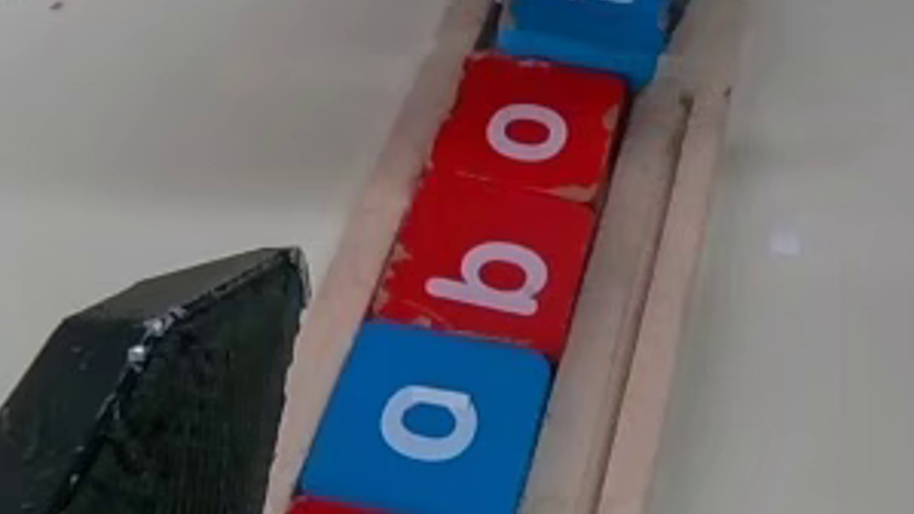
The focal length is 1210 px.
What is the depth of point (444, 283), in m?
0.20
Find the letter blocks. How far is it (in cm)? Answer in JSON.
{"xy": [469, 359], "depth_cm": 19.0}
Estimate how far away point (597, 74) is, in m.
0.23
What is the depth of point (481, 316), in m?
0.20
